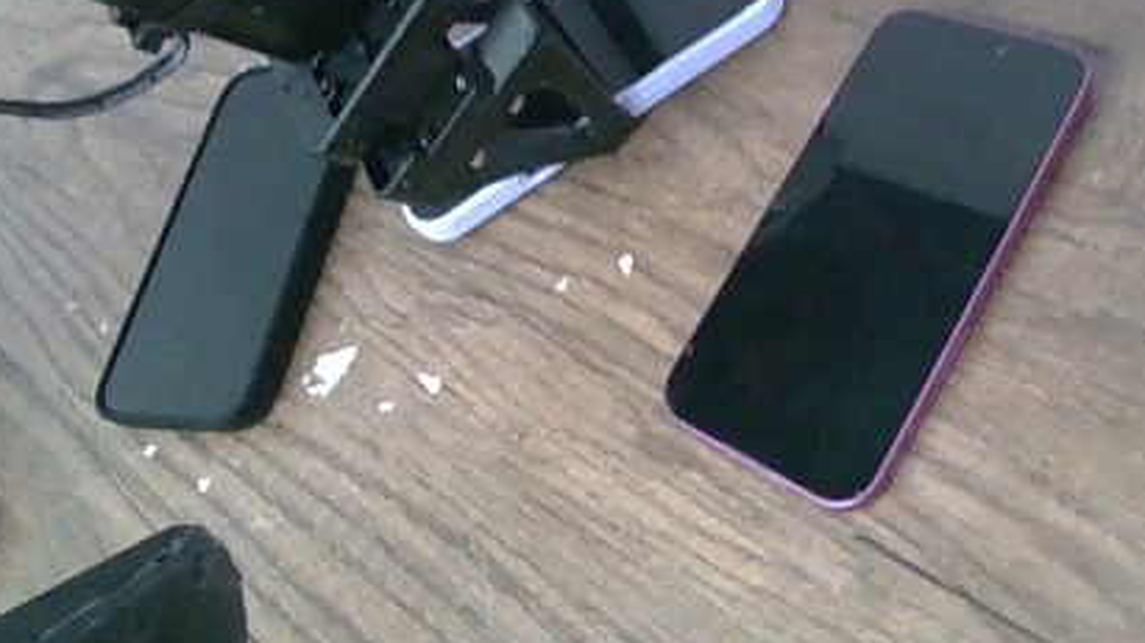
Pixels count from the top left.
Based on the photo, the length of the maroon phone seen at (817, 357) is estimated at 15 centimetres.
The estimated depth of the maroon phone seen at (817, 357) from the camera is 30 centimetres.
